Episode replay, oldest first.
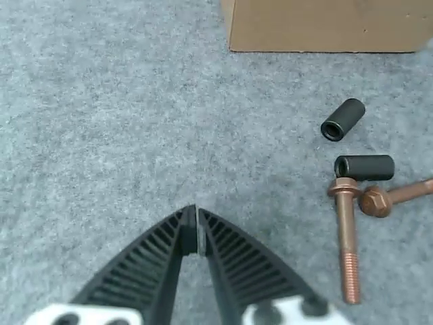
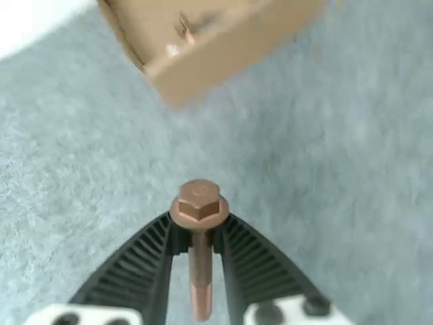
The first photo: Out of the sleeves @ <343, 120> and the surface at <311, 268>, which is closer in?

the surface at <311, 268>

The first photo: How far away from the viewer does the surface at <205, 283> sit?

0.173 m

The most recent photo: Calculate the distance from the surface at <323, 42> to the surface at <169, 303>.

0.283 m

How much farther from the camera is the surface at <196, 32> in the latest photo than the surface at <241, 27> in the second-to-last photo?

0.076 m

